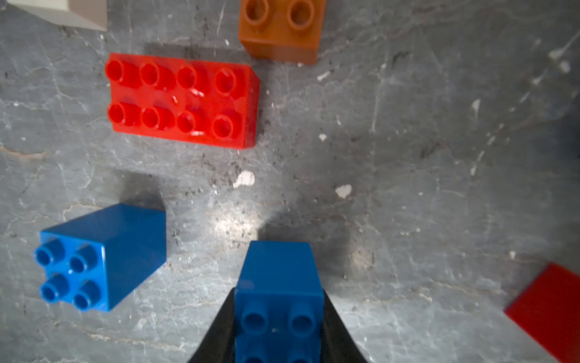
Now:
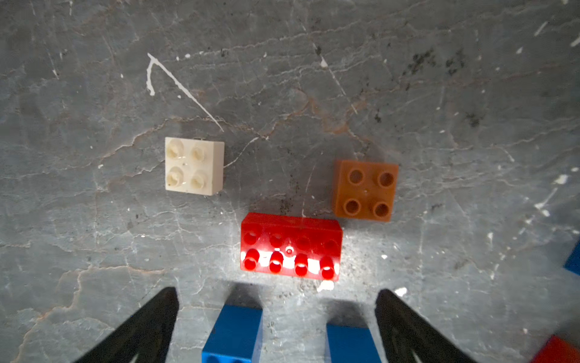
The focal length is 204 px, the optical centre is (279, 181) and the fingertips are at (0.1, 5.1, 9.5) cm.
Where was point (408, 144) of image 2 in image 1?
out of view
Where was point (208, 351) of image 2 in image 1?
[54, 231]
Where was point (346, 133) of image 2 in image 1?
out of view
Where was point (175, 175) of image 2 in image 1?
out of view
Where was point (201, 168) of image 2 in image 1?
out of view
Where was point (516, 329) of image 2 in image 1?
[499, 252]
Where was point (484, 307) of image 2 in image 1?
[457, 217]
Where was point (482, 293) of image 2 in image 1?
[456, 196]
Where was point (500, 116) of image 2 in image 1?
out of view
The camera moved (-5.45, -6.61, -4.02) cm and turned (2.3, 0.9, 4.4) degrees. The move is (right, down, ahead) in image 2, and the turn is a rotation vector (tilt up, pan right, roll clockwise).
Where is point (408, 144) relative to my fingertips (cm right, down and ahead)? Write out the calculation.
Same point in image 1: out of view, so can't triangulate
Depth by eye ≈ 12.8 cm
Right of the camera = (x - centre x) × depth / focal length = (408 - 279) × 12.8 / 204 = 8.1 cm
Down from the camera = (y - centre y) × depth / focal length = (144 - 181) × 12.8 / 204 = -2.3 cm
Offset = (right, down, depth) - fingertips = (8.1, -2.3, 12.8) - (0.1, 5.1, 9.5) = (8.0, -7.4, 3.3) cm
Would the fingertips close on that exact spot? no
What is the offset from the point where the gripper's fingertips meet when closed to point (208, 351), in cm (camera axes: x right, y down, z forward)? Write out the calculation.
Same point in image 1: (54, 231)
Lens distortion: small
Without the rotation = (54, 231) rotated by (-2.3, -0.9, -4.4) degrees = (49, 259)
Disparity in x = 49 - 208 = -159 px
Pixels from centre = 49 - 279 = -230 px
Depth = (focal length × move right - pixels from centre × move ahead) / disparity = (204 × (-5.45) - (-230) × (-4.02)) / (-159) = (-1111.8 - 924.6) / (-159) = -2036.4 / (-159) = 12.8 cm
Right of the camera ≈ -4.4 cm
Down from the camera ≈ 9.9 cm
Offset = (right, down, depth) - fingertips = (-4.4, 9.9, 12.8) - (0.1, 5.1, 9.5) = (-4.5, 4.8, 3.3) cm
Would the fingertips close on that exact spot? no
